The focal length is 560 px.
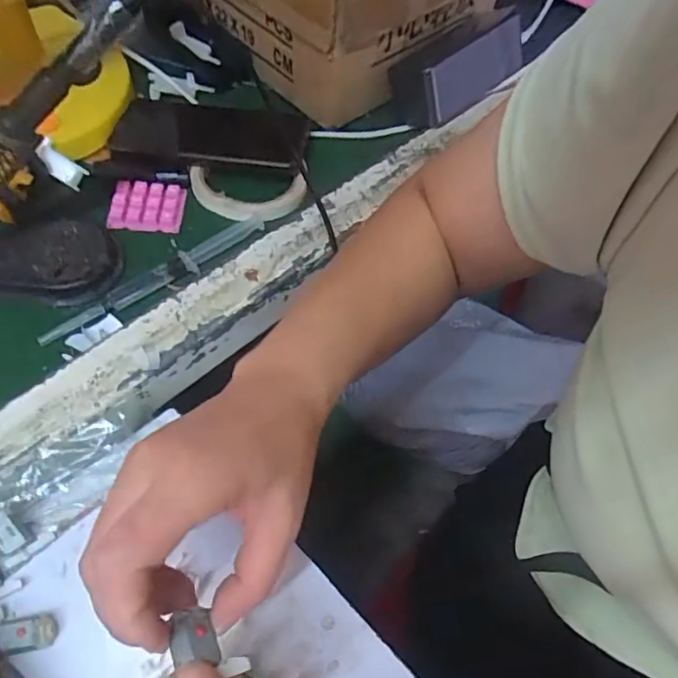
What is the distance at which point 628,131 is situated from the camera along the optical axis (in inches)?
9.40

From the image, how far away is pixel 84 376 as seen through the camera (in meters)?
0.387

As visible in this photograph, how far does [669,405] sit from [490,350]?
0.579 metres

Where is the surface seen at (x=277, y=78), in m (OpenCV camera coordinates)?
(-0.058, -0.234, 0.579)

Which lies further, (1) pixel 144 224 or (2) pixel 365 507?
(2) pixel 365 507

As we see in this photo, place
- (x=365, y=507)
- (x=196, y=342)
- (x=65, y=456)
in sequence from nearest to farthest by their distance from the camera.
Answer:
(x=65, y=456), (x=196, y=342), (x=365, y=507)

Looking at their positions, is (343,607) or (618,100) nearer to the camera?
(618,100)

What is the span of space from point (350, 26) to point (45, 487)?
1.357 feet

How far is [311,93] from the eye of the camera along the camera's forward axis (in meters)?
0.555

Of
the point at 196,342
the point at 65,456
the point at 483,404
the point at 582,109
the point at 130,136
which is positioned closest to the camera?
the point at 582,109

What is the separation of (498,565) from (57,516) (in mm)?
319

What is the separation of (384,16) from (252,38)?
0.137 metres

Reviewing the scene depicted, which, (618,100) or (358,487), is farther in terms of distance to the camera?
(358,487)

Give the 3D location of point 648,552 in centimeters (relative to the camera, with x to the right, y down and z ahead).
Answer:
(14.4, 10.1, 24.7)

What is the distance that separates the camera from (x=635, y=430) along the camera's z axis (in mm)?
246

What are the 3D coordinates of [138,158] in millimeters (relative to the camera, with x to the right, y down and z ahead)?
(-173, -146, 516)

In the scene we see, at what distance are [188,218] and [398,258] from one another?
0.217 metres

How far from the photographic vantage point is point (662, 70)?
22.3 cm

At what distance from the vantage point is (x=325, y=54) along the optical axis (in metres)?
0.517

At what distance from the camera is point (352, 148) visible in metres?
0.578

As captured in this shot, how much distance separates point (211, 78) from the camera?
593 mm

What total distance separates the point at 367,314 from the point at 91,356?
0.667 feet

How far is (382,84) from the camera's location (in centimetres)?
57.6
